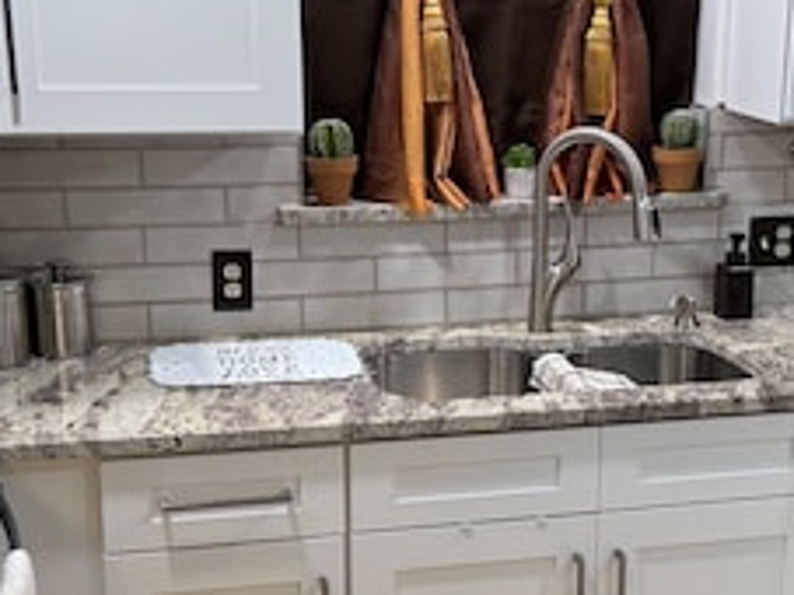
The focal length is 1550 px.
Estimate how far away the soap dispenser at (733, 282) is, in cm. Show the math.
Edge pixels: (733, 232), (733, 321)
Physical size ≈ 18.3 cm
Apparent size = 321 - 232 = 89 px
Depth = focal length · physical size / apparent size = 1550 · 18.3 / 89 = 318.7 cm
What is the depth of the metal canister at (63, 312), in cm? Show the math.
Edge pixels: (58, 264), (66, 361)
Physical size ≈ 17.9 cm
Apparent size = √((66 - 58)² + (361 - 264)²) = 97 px
Depth = focal length · physical size / apparent size = 1550 · 17.9 / 97 = 286.0 cm
